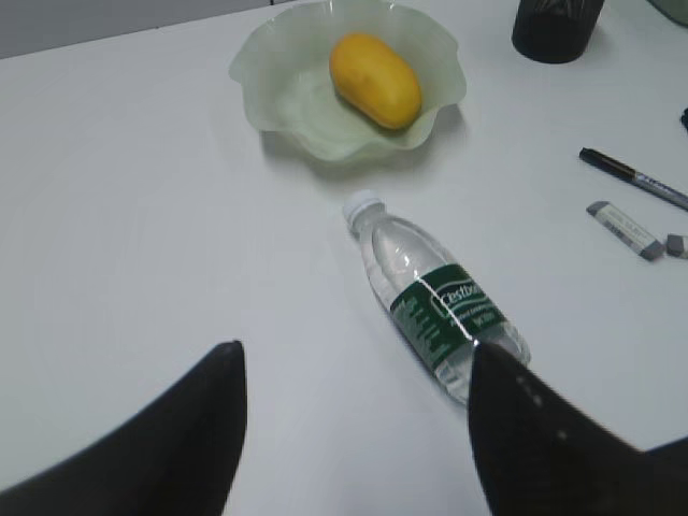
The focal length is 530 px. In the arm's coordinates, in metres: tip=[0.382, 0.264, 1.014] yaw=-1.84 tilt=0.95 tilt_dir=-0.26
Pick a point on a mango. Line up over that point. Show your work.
Mango: at (373, 80)
Spot straight below the gripper: (355, 511)
Offset right in the picture ≈ 0.018 m
Offset up in the picture ≈ 0.336 m
Picture right, in the arm's axes = (cos(yaw), sin(yaw)) = (cos(-1.84), sin(-1.84)) = (-0.266, -0.964)
Picture up, in the arm's axes = (-sin(yaw), cos(yaw)) = (0.964, -0.266)
Move = offset right * picture right + offset up * picture up = 0.018 * (-0.266, -0.964) + 0.336 * (0.964, -0.266) = (0.319, -0.107) m
Goal = tip + move = (0.382, 0.264) + (0.319, -0.107) = (0.701, 0.157) m
Distance to move = sqrt(0.319^2 + (-0.107)^2) = 0.336 m
Already lined up (within 0.02 m)? 0.336 >= 0.02, so no
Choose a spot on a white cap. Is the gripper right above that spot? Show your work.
White cap: at (361, 199)
Spot straight below the gripper: (355, 511)
Offset right in the picture ≈ 0.006 m
Offset up in the picture ≈ 0.213 m
Picture right, in the arm's axes = (cos(yaw), sin(yaw)) = (cos(-1.84), sin(-1.84)) = (-0.266, -0.964)
Picture up, in the arm's axes = (-sin(yaw), cos(yaw)) = (0.964, -0.266)
Move = offset right * picture right + offset up * picture up = 0.006 * (-0.266, -0.964) + 0.213 * (0.964, -0.266) = (0.204, -0.062) m
Goal = tip + move = (0.382, 0.264) + (0.204, -0.062) = (0.586, 0.202) m
Distance to move = sqrt(0.204^2 + (-0.062)^2) = 0.213 m
Lined up (within 0.02 m)? 0.213 >= 0.02, so no
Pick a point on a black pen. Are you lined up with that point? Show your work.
Black pen: at (591, 156)
Spot straight below the gripper: (355, 511)
Offset right in the picture ≈ 0.207 m
Offset up in the picture ≈ 0.275 m
Picture right, in the arm's axes = (cos(yaw), sin(yaw)) = (cos(-1.84), sin(-1.84)) = (-0.266, -0.964)
Picture up, in the arm's axes = (-sin(yaw), cos(yaw)) = (0.964, -0.266)
Move = offset right * picture right + offset up * picture up = 0.207 * (-0.266, -0.964) + 0.275 * (0.964, -0.266) = (0.210, -0.273) m
Goal = tip + move = (0.382, 0.264) + (0.210, -0.273) = (0.592, -0.009) m
Distance to move = sqrt(0.210^2 + (-0.273)^2) = 0.344 m
Lined up (within 0.02 m)? 0.344 >= 0.02, so no
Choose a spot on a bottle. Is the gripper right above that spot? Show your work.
Bottle: at (441, 309)
Spot straight below the gripper: (355, 511)
Offset right in the picture ≈ 0.057 m
Offset up in the picture ≈ 0.112 m
Picture right, in the arm's axes = (cos(yaw), sin(yaw)) = (cos(-1.84), sin(-1.84)) = (-0.266, -0.964)
Picture up, in the arm's axes = (-sin(yaw), cos(yaw)) = (0.964, -0.266)
Move = offset right * picture right + offset up * picture up = 0.057 * (-0.266, -0.964) + 0.112 * (0.964, -0.266) = (0.093, -0.085) m
Goal = tip + move = (0.382, 0.264) + (0.093, -0.085) = (0.475, 0.179) m
Distance to move = sqrt(0.093^2 + (-0.085)^2) = 0.126 m
Lined up (within 0.02 m)? 0.126 >= 0.02, so no
